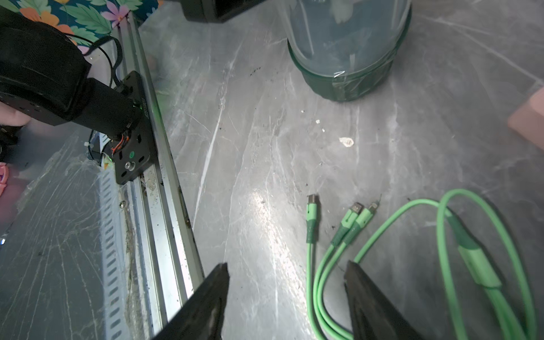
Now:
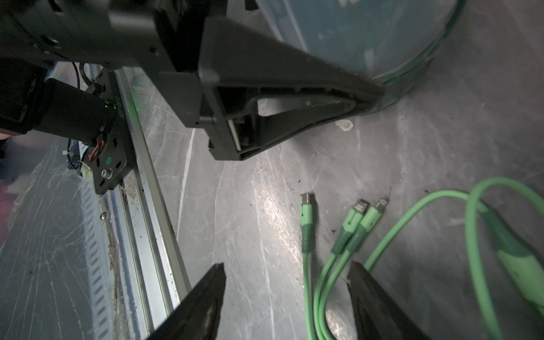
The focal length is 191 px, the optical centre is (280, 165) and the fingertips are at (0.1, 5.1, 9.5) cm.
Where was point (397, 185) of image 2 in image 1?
[386, 193]
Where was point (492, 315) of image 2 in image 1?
[454, 297]
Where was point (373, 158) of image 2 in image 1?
[368, 170]
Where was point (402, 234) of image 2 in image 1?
[388, 232]
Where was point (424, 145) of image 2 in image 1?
[409, 163]
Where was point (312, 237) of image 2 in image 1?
[315, 231]
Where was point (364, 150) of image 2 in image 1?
[361, 164]
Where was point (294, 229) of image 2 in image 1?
[300, 223]
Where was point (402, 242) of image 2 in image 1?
[387, 238]
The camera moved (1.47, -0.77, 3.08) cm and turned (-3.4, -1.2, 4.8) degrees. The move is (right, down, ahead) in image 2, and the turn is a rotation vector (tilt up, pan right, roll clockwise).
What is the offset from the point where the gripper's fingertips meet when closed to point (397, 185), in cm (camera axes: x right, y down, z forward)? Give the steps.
In image 1: (386, 193)
Lens distortion: small, but non-square pixels can throw off triangulation
Depth ≈ 12.3 cm
Right of the camera = (x − centre x) × depth ÷ focal length = (397 − 280) × 12.3 ÷ 191 = 7.5 cm
Down from the camera = (y − centre y) × depth ÷ focal length = (185 − 165) × 12.3 ÷ 191 = 1.3 cm
From the fingertips = (right, down, depth) − fingertips = (7.5, 1.3, 12.3) − (0.1, 5.1, 9.5) = (7.4, -3.8, 2.8) cm
If I closed now, would that point be between the fingertips? no
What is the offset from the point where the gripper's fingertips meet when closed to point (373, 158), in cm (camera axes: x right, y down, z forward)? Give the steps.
In image 1: (368, 170)
Lens distortion: small
Corrected for the turn = (368, 170) rotated by (3.4, 1.2, -4.8) degrees = (373, 151)
Shift in y = 151 − 158 = -7 px, too small to triangulate
Depth ≈ 13.2 cm
Right of the camera = (x − centre x) × depth ÷ focal length = (373 − 280) × 13.2 ÷ 191 = 6.4 cm
Down from the camera = (y − centre y) × depth ÷ focal length = (158 − 165) × 13.2 ÷ 191 = -0.5 cm
From the fingertips = (right, down, depth) − fingertips = (6.4, -0.5, 13.2) − (0.1, 5.1, 9.5) = (6.3, -5.6, 3.7) cm
If I closed now, would that point be between the fingertips? no
